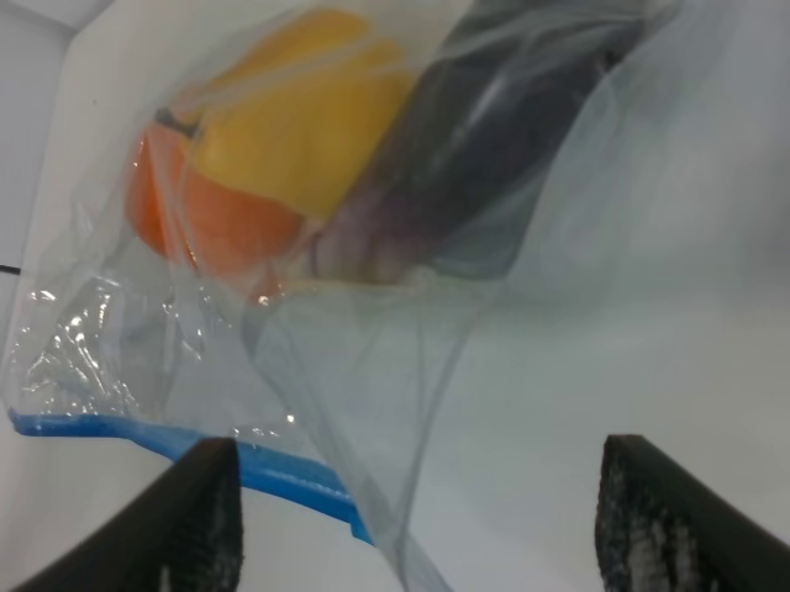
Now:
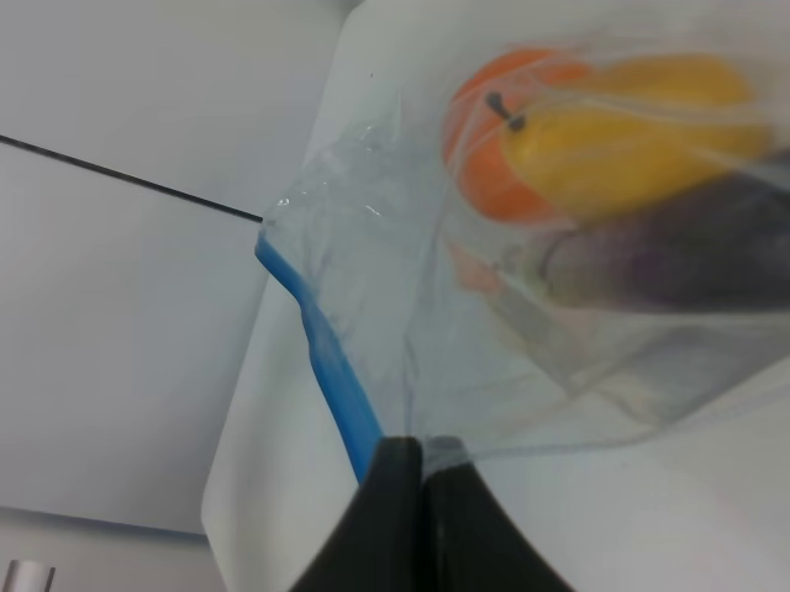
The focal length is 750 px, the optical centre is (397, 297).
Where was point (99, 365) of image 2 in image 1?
out of view
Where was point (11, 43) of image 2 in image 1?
out of view
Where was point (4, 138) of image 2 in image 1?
out of view
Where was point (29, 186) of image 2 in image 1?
out of view
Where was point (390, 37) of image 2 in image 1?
[107, 61]
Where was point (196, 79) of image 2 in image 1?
out of view
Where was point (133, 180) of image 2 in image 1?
out of view
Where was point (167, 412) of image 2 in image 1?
out of view
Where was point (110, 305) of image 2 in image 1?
out of view
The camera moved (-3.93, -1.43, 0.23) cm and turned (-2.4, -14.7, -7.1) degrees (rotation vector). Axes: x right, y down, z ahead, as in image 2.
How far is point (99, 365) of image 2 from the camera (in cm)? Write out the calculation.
Match in image 1: out of view, so can't triangulate
Depth ≈ 75.5 cm
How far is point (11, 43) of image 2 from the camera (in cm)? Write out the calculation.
Match in image 1: out of view, so can't triangulate
Depth ≈ 65.0 cm
